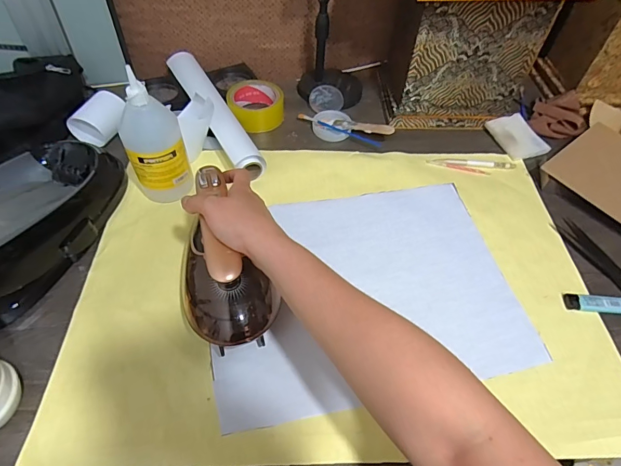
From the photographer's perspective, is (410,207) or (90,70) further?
(90,70)

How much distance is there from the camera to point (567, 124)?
72.5 cm

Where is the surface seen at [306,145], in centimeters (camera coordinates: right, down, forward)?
(-0.6, -15.2, 70.0)

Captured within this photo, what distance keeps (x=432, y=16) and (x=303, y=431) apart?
0.582 m

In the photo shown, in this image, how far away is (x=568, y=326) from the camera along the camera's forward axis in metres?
0.511

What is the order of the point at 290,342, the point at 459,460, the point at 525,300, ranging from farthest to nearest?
1. the point at 525,300
2. the point at 290,342
3. the point at 459,460

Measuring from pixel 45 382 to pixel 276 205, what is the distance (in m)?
0.357

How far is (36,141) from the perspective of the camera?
0.624 meters

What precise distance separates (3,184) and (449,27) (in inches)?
26.32

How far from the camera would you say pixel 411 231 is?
0.597 meters

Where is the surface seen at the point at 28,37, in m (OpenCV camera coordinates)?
(-0.489, -0.340, 0.706)

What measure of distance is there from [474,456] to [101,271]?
48.2cm

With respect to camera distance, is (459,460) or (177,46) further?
(177,46)

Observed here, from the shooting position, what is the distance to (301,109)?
2.475 feet

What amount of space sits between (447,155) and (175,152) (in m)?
0.445

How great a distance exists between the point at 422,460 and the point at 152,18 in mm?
802

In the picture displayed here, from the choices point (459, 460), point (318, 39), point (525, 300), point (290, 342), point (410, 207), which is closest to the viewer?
point (459, 460)

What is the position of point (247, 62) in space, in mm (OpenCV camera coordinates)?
(-125, -341, 807)

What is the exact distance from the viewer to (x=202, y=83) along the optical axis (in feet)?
2.386

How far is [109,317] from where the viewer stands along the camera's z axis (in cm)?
49.5

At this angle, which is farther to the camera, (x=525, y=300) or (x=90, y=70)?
(x=90, y=70)

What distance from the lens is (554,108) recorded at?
2.424 ft

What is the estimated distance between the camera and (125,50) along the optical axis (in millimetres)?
752
